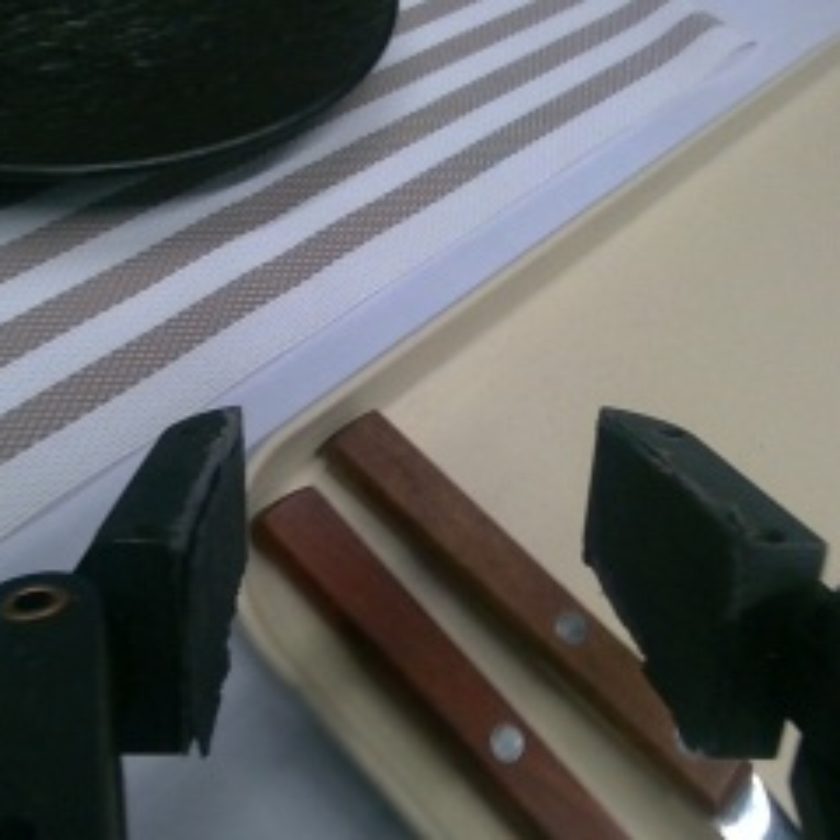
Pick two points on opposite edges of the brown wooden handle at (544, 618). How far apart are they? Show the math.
True span: about 10.0 cm
Endpoints: (345, 429), (733, 797)
Span in pixels = sqrt((733 - 345)^2 + (797 - 429)^2) = 535 px
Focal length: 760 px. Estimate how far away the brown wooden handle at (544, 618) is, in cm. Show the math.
Depth = focal length * true span / span in pixels = 760 * 10.0 / 535 = 14.2 cm
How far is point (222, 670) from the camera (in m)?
0.086
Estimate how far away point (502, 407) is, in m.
0.188
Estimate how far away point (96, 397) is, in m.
0.174
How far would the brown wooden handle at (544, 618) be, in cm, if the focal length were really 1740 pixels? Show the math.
Depth = focal length * true span / span in pixels = 1740 * 10.0 / 535 = 32.5 cm
